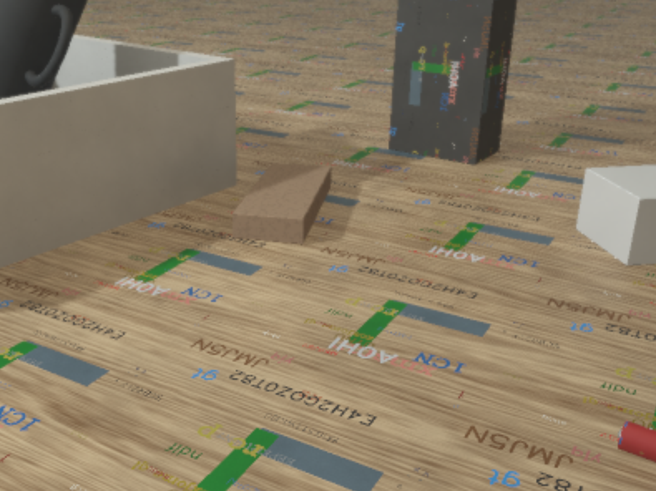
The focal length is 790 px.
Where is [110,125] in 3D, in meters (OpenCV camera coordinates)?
(-0.173, -0.096, 0.614)

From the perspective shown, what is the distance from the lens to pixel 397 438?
399 millimetres

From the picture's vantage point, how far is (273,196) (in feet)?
2.170

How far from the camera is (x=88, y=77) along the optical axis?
82.5 centimetres

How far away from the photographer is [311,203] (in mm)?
650

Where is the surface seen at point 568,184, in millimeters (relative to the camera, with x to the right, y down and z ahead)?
(228, -58, 780)

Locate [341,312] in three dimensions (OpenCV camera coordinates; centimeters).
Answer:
(0.8, 4.4, 52.1)

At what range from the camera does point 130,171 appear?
643mm

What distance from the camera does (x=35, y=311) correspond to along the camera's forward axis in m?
0.506

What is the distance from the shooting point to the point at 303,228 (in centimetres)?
61.8

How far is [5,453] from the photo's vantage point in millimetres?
371

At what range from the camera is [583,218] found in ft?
2.161
